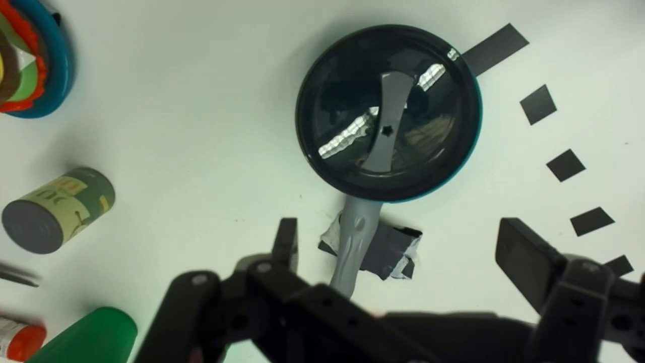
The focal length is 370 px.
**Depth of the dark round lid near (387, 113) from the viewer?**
About 21.5 centimetres.

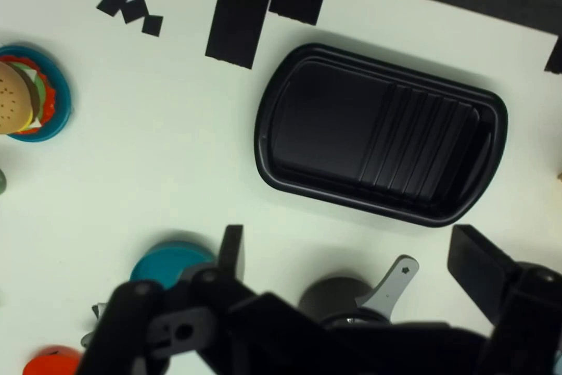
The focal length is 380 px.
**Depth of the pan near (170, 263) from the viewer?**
About 46.6 centimetres.

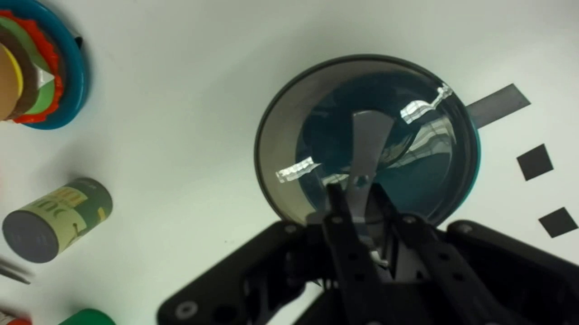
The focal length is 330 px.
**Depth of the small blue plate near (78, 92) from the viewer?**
About 24.7 centimetres.

